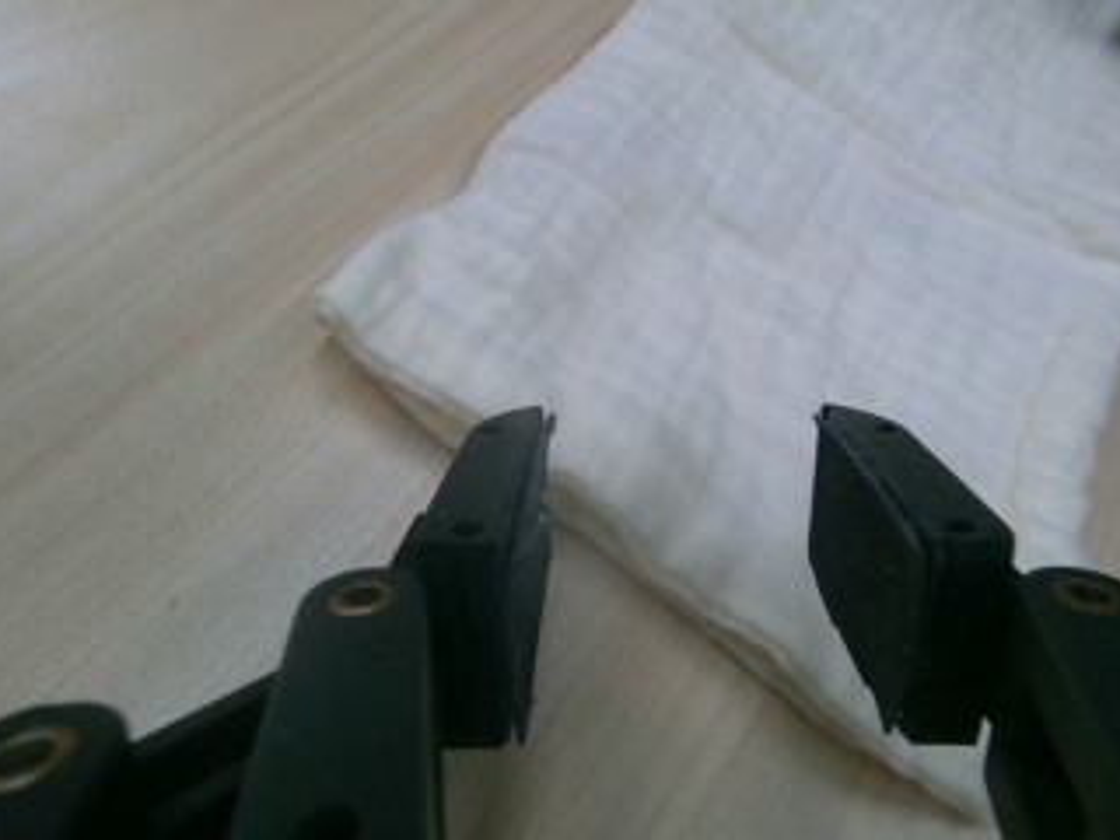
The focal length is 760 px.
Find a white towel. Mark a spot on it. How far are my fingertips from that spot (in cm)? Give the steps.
Where the fingertips would meet: at (674, 470), depth ≈ 11.4 cm
White towel: at (824, 201), depth ≈ 18.7 cm
Ahead = object depth - fingertip depth = 18.7 - 11.4 = 7.3 cm
Right of the fingertips ≈ 4.3 cm
Down from the fingertips ≈ -6.2 cm
Total distance = sqrt(ahead^2 + right^2 + down^2) = sqrt(7.3^2 + 4.3^2 + (-6.2)^2) = 10.5 cm
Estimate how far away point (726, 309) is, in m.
0.164
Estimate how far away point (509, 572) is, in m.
0.075
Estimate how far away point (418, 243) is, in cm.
14.7
